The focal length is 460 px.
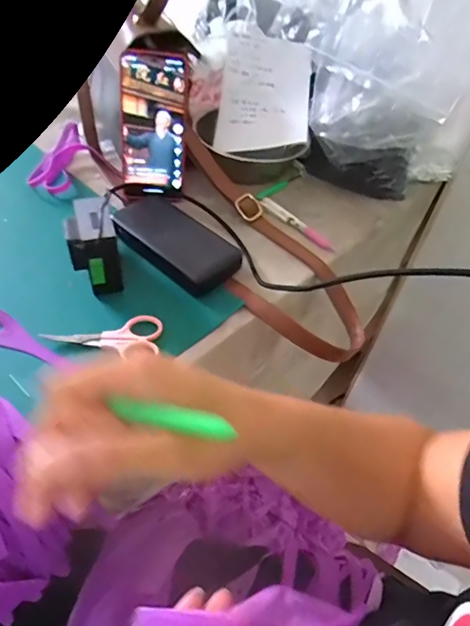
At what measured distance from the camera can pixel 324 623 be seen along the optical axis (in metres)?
0.345

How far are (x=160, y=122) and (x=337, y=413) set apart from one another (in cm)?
41.3

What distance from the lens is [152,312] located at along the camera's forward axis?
0.473 m

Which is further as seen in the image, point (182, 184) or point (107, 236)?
point (182, 184)

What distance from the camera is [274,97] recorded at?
0.659 m

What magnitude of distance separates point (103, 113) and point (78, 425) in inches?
23.84

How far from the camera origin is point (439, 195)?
71.4 centimetres

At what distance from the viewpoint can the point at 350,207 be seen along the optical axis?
0.607 metres

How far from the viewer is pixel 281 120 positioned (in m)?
0.646

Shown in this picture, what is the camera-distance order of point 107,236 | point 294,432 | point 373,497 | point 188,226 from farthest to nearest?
point 188,226 > point 107,236 > point 373,497 > point 294,432

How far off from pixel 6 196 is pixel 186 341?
1.086ft

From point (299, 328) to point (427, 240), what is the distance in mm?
442

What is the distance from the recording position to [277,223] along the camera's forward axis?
1.911 feet

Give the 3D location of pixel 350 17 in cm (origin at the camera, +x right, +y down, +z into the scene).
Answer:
(14.5, -37.3, 57.9)

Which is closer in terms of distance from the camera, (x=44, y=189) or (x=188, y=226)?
(x=188, y=226)

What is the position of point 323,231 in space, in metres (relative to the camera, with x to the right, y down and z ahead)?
(0.117, -0.108, 0.607)

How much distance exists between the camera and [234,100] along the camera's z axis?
66.4 cm

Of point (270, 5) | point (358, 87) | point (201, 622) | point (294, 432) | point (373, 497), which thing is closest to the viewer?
point (294, 432)

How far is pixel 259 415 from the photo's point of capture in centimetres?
24.6

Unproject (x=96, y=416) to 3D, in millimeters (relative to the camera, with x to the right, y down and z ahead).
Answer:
(-66, 49, 218)

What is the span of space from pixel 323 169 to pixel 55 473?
1.828 ft

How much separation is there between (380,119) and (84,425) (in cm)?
53.9
